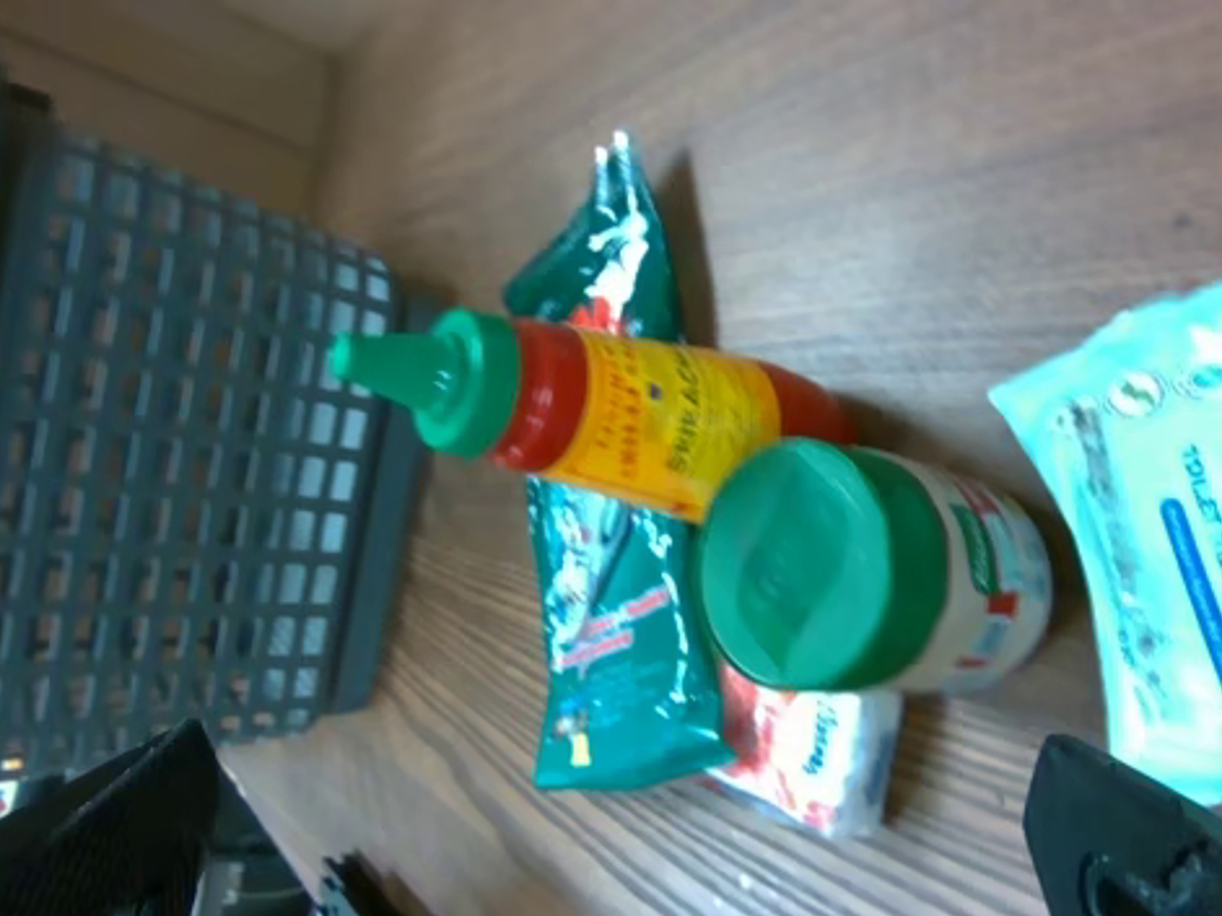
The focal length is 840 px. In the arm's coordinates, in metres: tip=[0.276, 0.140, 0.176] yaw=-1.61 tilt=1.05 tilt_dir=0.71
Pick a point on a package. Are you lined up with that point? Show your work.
Package: at (1210, 429)
Spot straight below the gripper: (1141, 731)
Error right in the image: about 0.021 m
Error up in the image: about 0.069 m
Image right, in the arm's axes = (cos(yaw), sin(yaw)) = (cos(-1.61), sin(-1.61)) = (-0.039, -0.999)
Image up, in the arm's axes = (-sin(yaw), cos(yaw)) = (0.999, -0.039)
Move = error right * image right + error up * image up = 0.021 * (-0.039, -0.999) + 0.069 * (0.999, -0.039) = (0.068, -0.024) m
Goal = tip + move = (0.276, 0.140) + (0.068, -0.024) = (0.344, 0.116) m
Length of the move = sqrt(0.068^2 + (-0.024)^2) = 0.072 m
Lined up (within 0.02 m)? 0.072 >= 0.02, so no
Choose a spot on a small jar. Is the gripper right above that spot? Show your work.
Small jar: at (875, 569)
Spot straight below the gripper: (1141, 731)
Error right in the image: about -0.036 m
Error up in the image: about 0.037 m
Image right, in the arm's axes = (cos(yaw), sin(yaw)) = (cos(-1.61), sin(-1.61)) = (-0.039, -0.999)
Image up, in the arm's axes = (-sin(yaw), cos(yaw)) = (0.999, -0.039)
Move = error right * image right + error up * image up = -0.036 * (-0.039, -0.999) + 0.037 * (0.999, -0.039) = (0.038, 0.035) m
Goal = tip + move = (0.276, 0.140) + (0.038, 0.035) = (0.314, 0.175) m
Length of the move = sqrt(0.038^2 + 0.035^2) = 0.052 m
Lined up (within 0.02 m)? 0.052 >= 0.02, so no
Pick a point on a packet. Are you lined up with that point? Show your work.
Packet: at (634, 709)
Spot straight below the gripper: (1141, 731)
Error right in the image: about -0.181 m
Error up in the image: about 0.001 m
Image right, in the arm's axes = (cos(yaw), sin(yaw)) = (cos(-1.61), sin(-1.61)) = (-0.039, -0.999)
Image up, in the arm's axes = (-sin(yaw), cos(yaw)) = (0.999, -0.039)
Move = error right * image right + error up * image up = -0.181 * (-0.039, -0.999) + 0.001 * (0.999, -0.039) = (0.008, 0.181) m
Goal = tip + move = (0.276, 0.140) + (0.008, 0.181) = (0.284, 0.321) m
Length of the move = sqrt(0.008^2 + 0.181^2) = 0.181 m
Lined up (within 0.02 m)? 0.181 >= 0.02, so no
